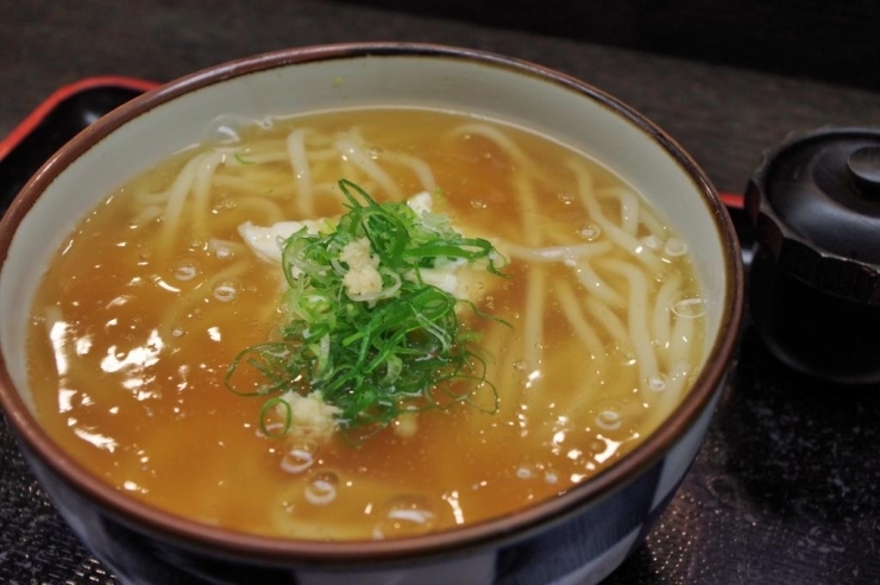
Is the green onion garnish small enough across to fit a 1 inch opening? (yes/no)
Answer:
No.
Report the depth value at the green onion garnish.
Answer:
12.6 inches.
